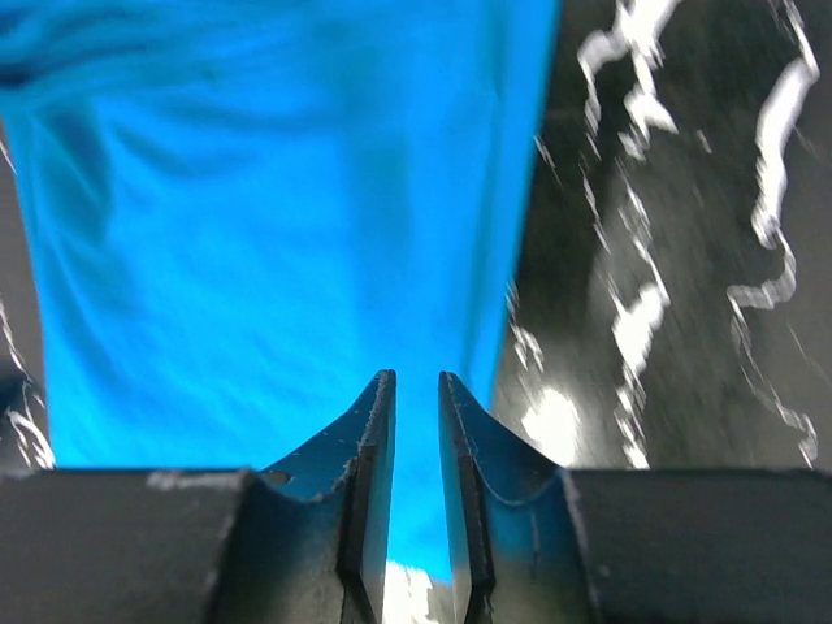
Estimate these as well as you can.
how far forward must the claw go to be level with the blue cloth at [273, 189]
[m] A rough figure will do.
Still 0.06 meters.
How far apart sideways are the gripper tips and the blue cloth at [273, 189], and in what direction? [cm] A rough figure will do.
Should be 5 centimeters to the left.
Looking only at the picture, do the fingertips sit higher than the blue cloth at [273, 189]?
No.
